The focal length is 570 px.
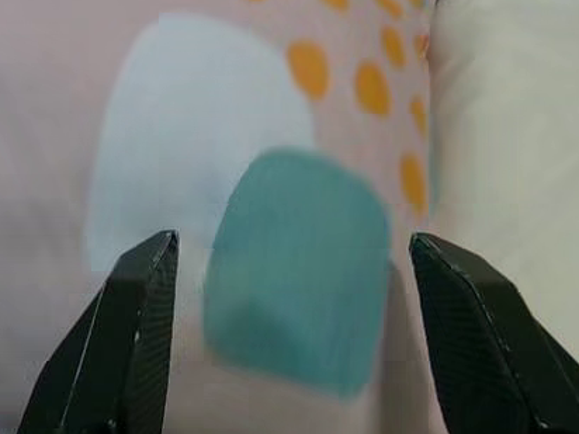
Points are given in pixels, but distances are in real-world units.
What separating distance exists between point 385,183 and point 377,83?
36 mm

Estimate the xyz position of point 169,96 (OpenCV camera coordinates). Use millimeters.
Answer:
(-25, -26, 116)

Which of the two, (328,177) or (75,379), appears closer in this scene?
(75,379)

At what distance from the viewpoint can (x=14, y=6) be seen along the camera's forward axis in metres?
0.114

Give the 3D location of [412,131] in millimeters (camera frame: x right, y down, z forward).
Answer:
(39, -27, 177)

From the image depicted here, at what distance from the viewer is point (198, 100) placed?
11.8cm

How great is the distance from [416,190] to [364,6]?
6.1cm

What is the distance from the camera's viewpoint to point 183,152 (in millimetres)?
114

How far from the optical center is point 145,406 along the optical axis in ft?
0.269

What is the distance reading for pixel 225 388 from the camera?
109 millimetres

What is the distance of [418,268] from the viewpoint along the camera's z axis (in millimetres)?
117

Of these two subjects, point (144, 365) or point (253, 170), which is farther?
point (253, 170)

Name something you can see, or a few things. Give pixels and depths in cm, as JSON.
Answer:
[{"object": "pink pillow", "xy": [297, 267], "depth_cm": 11.7}]

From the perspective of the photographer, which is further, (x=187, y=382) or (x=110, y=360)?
(x=187, y=382)

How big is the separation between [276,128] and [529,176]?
0.118 m

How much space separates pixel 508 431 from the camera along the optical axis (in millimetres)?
78

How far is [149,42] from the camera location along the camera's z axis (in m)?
0.119
